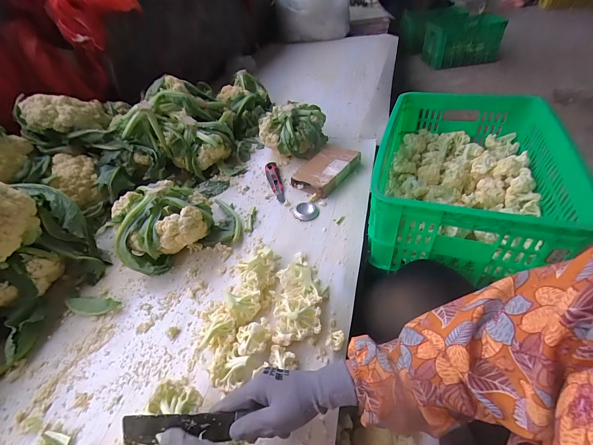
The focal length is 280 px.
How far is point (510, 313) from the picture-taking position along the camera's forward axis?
29.4 centimetres

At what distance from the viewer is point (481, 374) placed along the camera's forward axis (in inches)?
12.31

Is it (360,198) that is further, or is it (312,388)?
(360,198)

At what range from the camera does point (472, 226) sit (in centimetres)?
48.6

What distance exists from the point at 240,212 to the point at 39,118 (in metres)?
0.58

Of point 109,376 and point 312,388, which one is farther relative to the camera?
point 109,376

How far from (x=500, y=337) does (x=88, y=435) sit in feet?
1.88

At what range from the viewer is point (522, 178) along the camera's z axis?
2.214ft

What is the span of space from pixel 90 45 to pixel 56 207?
66.2 centimetres

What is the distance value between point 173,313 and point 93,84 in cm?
97.4

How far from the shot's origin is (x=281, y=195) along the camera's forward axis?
0.78 m

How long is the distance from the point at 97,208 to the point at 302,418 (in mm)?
720

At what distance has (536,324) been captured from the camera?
0.883ft

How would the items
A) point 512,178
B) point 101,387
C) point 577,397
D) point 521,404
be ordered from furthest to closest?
point 512,178 > point 101,387 > point 521,404 > point 577,397

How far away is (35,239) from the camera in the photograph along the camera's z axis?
1.861ft

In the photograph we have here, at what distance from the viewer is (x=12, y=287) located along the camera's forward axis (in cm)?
53.4

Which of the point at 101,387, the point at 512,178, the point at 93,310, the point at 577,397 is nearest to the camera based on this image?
the point at 577,397

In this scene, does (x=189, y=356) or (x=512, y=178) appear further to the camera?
(x=512, y=178)

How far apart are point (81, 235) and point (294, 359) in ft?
1.77

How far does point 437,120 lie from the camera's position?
955mm

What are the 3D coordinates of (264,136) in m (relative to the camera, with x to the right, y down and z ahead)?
(-0.102, -0.271, 0.891)

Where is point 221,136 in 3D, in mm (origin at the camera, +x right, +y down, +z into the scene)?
(-239, -272, 895)

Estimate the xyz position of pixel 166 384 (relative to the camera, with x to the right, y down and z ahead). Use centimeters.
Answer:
(-18.3, 22.8, 39.5)
